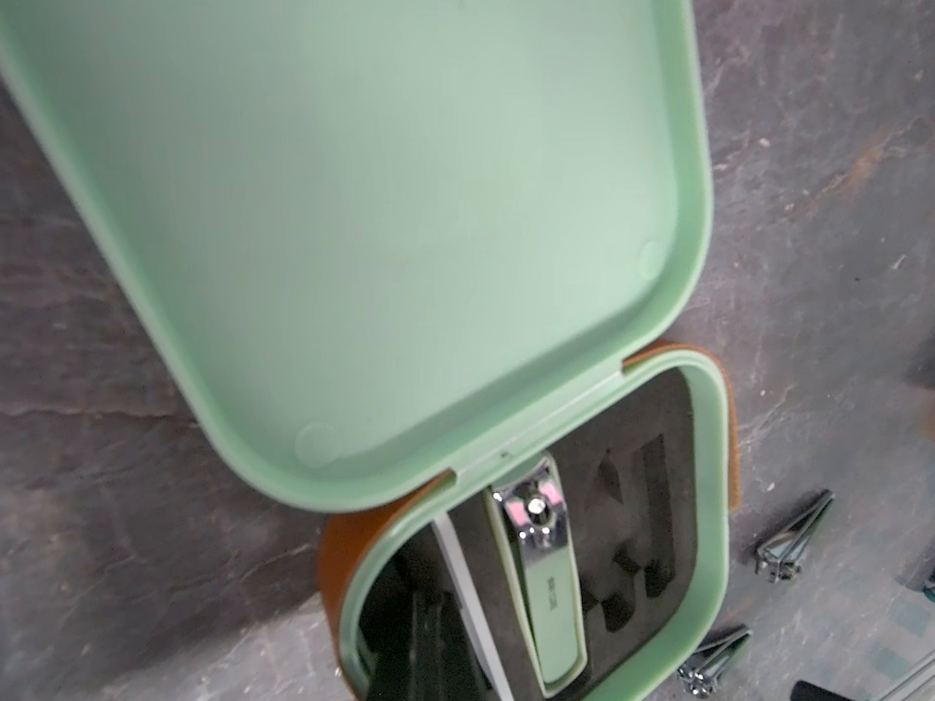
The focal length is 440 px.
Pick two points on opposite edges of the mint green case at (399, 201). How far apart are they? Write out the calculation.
True span ≈ 11.7 cm
Opposite edges: (154, 342), (693, 34)
Span in the image = sqrt((693 - 154)^2 + (342 - 34)^2) = 621 px
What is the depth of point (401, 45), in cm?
7.0
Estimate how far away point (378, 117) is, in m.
0.07
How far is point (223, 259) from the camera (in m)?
0.07
